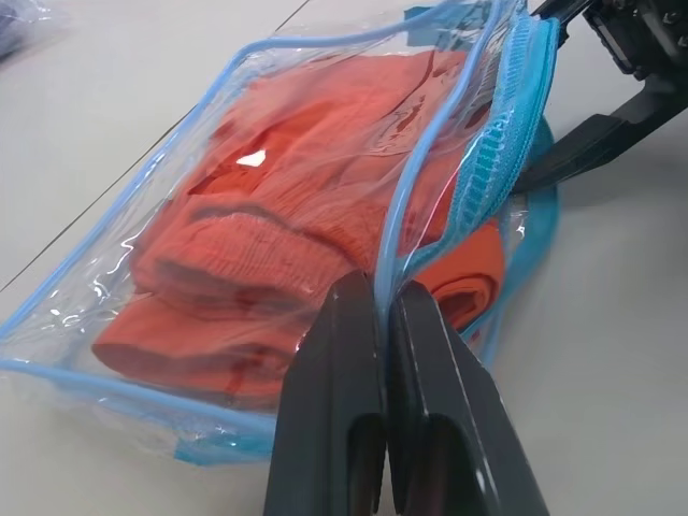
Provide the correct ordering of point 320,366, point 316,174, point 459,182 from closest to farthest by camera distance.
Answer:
point 320,366
point 459,182
point 316,174

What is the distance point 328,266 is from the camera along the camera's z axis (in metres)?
0.112

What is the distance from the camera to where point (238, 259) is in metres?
0.122

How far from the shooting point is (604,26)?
17.0 centimetres

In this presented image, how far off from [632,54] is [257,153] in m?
0.164

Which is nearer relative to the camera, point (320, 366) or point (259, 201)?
point (320, 366)

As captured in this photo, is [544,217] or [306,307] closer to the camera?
[306,307]

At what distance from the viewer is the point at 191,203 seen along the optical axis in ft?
0.509

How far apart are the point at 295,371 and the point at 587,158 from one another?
0.171 meters

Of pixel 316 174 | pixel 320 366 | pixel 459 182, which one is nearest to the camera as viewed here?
pixel 320 366

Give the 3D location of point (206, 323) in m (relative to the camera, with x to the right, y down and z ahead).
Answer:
(-0.042, 0.020, 0.131)

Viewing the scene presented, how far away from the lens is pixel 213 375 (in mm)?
127

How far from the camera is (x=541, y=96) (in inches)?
4.64

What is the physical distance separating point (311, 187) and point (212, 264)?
0.038 metres

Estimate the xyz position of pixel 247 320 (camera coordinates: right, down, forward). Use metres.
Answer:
(-0.028, 0.018, 0.126)

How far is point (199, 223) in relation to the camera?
5.58 inches

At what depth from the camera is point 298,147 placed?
0.517 ft

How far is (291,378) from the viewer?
0.063 m

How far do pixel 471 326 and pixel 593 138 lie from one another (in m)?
0.111

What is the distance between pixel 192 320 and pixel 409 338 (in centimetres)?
8.6

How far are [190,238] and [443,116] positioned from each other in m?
0.085

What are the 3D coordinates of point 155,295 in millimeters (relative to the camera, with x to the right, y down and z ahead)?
(-64, 12, 143)

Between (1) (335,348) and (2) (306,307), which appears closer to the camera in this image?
(1) (335,348)
